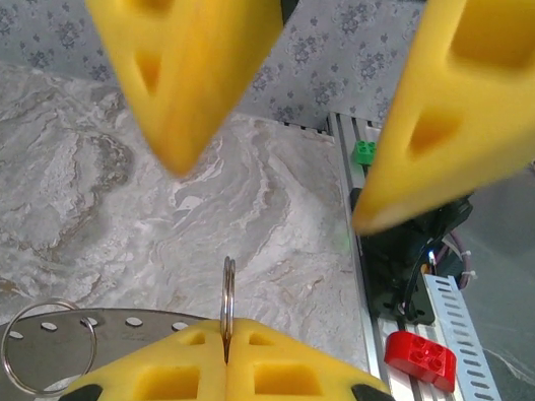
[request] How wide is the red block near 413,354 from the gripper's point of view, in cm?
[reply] It measures about 3.8 centimeters.
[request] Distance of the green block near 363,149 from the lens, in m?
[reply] I'd estimate 0.610 meters.
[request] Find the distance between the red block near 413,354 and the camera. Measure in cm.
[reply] Its depth is about 36.9 centimeters.
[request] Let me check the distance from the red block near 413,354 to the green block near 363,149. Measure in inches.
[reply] Around 12.9 inches, point to point.
